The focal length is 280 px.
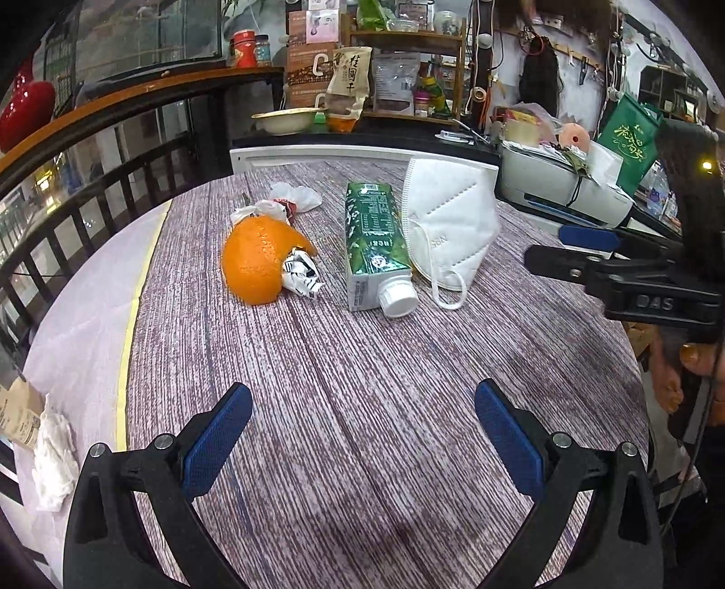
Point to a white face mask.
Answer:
(453, 218)

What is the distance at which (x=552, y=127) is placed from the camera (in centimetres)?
56.7

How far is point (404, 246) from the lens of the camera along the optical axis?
0.208 meters

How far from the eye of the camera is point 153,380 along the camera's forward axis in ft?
0.547

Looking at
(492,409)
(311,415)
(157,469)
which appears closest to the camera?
(157,469)

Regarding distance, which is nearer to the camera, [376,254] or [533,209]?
[376,254]

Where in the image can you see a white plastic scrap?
[295,197]

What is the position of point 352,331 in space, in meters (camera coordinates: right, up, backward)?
(-0.008, -0.021, -0.211)

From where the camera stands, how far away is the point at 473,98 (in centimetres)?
70.4

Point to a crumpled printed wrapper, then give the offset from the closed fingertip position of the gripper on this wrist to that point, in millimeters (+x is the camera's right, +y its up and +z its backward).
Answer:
(302, 272), offset (-51, 61, -99)

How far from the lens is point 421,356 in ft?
0.637

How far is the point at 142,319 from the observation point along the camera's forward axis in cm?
21.2

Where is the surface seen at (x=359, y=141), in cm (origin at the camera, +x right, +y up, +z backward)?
(-1.0, 42.3, -63.4)

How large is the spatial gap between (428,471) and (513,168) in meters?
0.676

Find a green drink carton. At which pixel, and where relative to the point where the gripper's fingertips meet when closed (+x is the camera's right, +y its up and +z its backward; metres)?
(374,245), offset (0.008, 0.078, -0.070)

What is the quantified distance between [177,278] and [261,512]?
24.9cm

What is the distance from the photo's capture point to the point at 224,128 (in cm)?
102.2

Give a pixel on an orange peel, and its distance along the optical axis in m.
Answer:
(256, 258), 0.214 m

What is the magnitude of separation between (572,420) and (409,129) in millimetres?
804

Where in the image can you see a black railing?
(127, 198)

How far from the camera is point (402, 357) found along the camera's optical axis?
0.636 ft

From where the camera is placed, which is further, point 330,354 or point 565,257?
point 330,354

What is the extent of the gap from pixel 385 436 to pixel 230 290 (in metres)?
0.170
